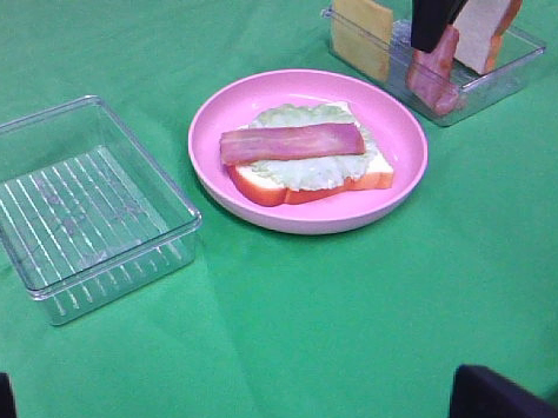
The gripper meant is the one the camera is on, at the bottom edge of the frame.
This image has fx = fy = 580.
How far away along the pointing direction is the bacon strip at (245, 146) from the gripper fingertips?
40.7 cm.
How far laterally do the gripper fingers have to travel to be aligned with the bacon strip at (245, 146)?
1.9 cm right.
